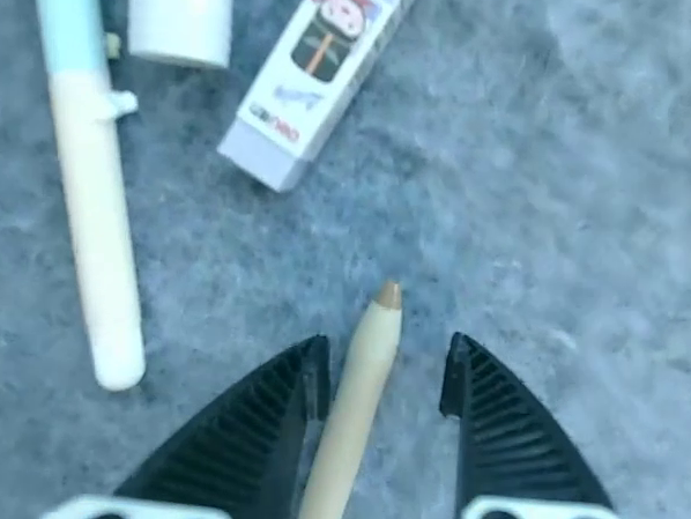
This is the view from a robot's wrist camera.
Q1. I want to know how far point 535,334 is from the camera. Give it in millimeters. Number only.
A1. 124

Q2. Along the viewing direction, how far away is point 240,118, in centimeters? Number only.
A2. 10.6

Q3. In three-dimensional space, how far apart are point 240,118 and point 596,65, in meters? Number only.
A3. 0.077

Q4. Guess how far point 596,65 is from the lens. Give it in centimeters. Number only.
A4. 11.1

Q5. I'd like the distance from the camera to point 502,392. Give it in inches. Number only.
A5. 4.0

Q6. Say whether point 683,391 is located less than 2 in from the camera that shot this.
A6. no

